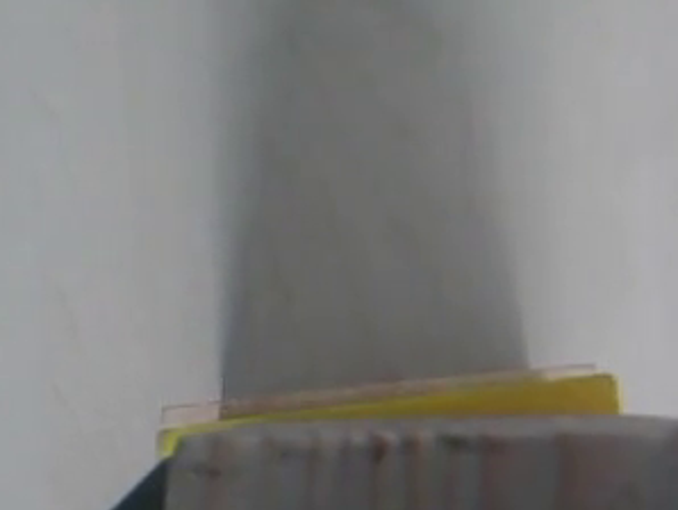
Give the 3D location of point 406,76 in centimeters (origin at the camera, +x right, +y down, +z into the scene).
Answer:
(1.8, -4.8, 30.1)

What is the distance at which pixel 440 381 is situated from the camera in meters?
0.289

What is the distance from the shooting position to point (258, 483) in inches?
3.78

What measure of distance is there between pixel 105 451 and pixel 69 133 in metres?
0.082

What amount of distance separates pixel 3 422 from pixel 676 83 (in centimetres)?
19.6

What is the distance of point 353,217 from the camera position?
11.65 inches

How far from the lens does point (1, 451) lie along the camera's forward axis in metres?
0.289

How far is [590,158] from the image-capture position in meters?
0.297

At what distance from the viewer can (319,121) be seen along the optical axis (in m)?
0.300

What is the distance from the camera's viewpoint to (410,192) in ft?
0.973

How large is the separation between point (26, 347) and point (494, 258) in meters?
0.121

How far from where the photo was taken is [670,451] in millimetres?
95

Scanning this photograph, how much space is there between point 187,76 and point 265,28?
2.4 centimetres

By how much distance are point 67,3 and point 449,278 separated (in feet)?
0.410

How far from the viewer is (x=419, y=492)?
9.4cm

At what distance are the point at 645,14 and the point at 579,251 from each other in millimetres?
69

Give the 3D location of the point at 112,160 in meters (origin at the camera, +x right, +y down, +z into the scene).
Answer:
(-0.059, -0.025, 0.299)

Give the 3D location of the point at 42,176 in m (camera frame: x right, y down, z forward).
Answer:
(-0.076, -0.020, 0.298)
